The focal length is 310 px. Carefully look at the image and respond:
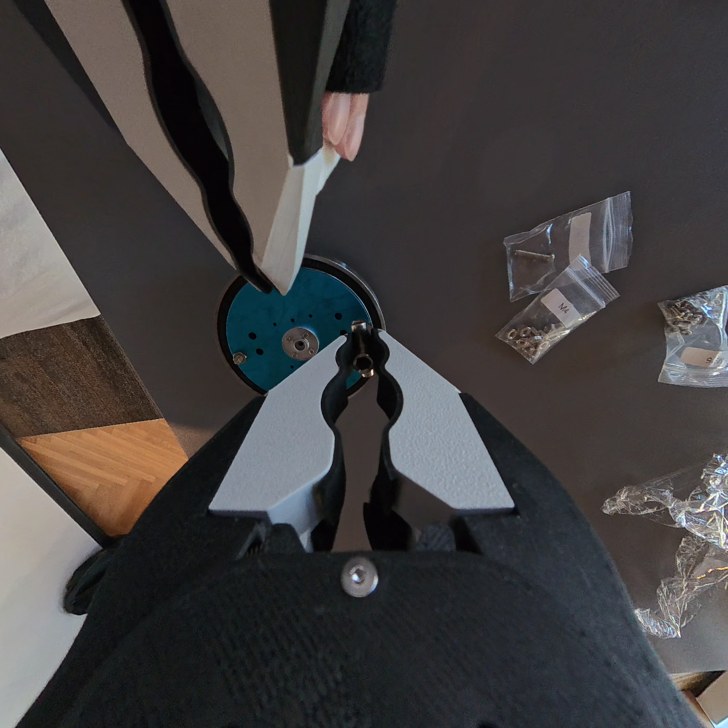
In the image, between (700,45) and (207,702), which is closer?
(207,702)

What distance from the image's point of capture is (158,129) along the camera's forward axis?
0.286 feet

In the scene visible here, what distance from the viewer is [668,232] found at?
0.169 meters

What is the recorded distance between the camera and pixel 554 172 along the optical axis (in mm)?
154

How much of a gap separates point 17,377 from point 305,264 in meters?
2.241

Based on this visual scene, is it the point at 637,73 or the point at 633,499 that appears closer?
the point at 637,73

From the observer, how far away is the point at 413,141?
0.483 feet

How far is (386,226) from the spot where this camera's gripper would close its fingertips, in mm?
64

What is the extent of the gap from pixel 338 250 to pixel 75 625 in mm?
3048

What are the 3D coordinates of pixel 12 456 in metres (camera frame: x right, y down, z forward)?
(-2.024, 0.534, 1.760)

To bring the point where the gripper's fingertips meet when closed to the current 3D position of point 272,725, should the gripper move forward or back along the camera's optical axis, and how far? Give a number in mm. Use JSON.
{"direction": "back", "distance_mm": 116}

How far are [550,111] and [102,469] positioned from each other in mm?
2562

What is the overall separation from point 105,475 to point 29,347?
89.4 centimetres

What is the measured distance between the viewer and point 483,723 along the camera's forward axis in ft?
0.122

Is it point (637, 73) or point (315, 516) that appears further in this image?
point (637, 73)

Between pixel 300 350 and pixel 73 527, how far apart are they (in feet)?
9.329

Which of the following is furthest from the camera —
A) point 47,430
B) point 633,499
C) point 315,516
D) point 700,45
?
point 47,430

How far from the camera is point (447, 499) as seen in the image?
66mm

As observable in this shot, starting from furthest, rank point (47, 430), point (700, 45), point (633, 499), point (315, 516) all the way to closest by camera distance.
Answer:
1. point (47, 430)
2. point (633, 499)
3. point (700, 45)
4. point (315, 516)

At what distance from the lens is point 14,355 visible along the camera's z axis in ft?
4.918

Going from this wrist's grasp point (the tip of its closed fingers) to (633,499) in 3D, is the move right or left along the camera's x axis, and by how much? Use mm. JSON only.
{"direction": "right", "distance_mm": 219}

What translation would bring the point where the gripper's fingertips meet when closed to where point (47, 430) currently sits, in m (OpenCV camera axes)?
(-1.791, 0.388, 1.575)

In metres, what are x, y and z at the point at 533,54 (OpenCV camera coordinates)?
(0.074, -0.134, 0.132)

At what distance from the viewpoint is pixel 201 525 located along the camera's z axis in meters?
0.061

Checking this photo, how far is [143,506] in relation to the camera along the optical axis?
6.775 ft

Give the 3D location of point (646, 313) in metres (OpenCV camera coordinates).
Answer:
(0.177, -0.032, 0.192)

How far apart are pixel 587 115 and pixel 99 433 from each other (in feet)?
7.649
